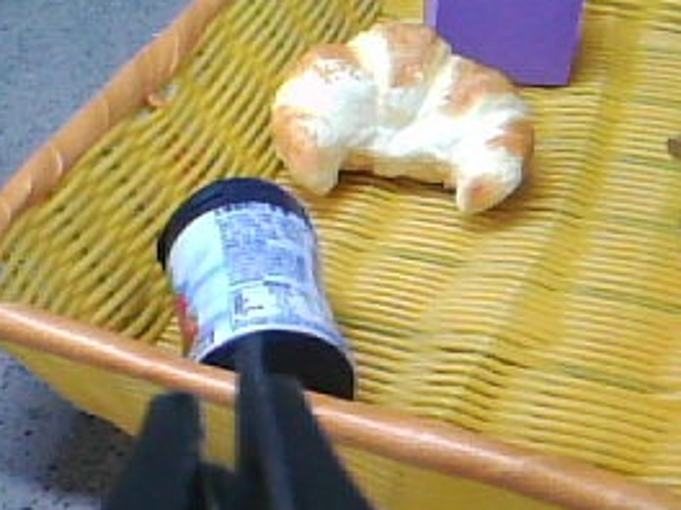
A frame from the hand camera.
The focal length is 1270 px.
what's the real distance the surface at [388, 99] to the surface at [408, 209]
roughly 4.2 centimeters
Is it more than 40 centimeters from the camera to the surface at [470, 52]? Reply YES or NO.
YES
camera to the surface at [88, 122] distance pls
roughly 40.8 centimeters
what is distance of the surface at [341, 34] to the camera
roughly 56.5 centimeters
How far from the surface at [370, 94] is the surface at [470, 52]?
roughly 8.8 centimeters
What distance is there between the surface at [341, 34] and the surface at [323, 37]?
roughly 1.7 centimeters
the depth at the surface at [323, 37]?
roughly 55.0 centimeters
At what distance from the camera does the surface at [408, 209] appear?
roughly 47.8 centimeters
